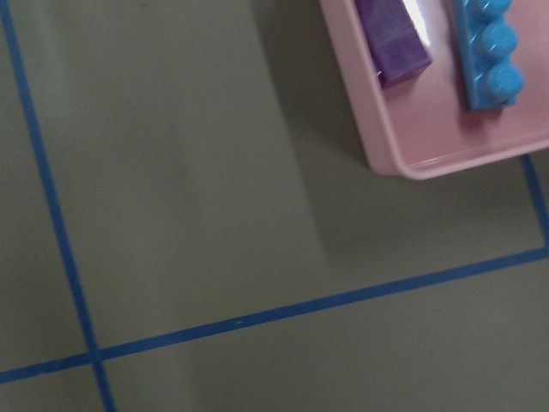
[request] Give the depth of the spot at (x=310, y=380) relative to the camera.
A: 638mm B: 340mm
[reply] B
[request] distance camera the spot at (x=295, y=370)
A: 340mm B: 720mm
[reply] A
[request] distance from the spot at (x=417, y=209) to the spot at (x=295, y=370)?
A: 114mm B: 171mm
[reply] B
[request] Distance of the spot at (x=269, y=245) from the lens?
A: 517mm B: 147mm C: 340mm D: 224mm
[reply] C
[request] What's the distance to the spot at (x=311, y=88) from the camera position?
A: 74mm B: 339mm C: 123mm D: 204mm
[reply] B
